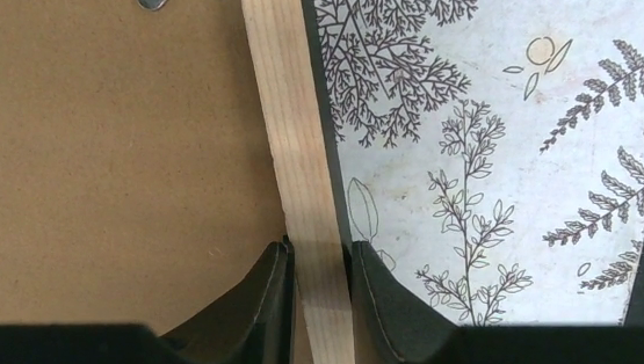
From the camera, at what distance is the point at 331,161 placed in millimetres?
142

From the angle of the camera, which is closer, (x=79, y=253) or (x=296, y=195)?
(x=296, y=195)

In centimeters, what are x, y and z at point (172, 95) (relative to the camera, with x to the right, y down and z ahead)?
(-4.2, -2.5, 14.2)

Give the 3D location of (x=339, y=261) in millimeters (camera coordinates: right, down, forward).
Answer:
(5, 23, 146)

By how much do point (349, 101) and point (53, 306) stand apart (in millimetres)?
122

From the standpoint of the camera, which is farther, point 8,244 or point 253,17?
point 8,244

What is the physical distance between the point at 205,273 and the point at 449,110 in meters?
0.09

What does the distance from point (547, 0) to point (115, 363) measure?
0.447ft

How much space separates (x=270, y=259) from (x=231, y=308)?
33 mm

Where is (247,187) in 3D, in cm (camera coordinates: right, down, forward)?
(-2.2, 0.2, 14.8)

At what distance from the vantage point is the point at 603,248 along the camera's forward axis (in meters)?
0.15

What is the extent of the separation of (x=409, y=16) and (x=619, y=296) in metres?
0.11

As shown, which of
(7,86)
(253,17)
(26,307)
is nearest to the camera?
(253,17)

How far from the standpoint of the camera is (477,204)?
0.15m

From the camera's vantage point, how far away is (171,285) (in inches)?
6.38

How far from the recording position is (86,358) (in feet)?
0.11

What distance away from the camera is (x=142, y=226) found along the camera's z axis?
0.16m

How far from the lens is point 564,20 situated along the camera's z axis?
13.1cm

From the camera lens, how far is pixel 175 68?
0.14 metres

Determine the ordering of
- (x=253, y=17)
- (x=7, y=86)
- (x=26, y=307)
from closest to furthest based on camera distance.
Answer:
(x=253, y=17)
(x=7, y=86)
(x=26, y=307)

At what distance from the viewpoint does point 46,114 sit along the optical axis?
0.15 m

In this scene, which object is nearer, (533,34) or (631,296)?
(533,34)

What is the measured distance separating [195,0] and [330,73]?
0.04m
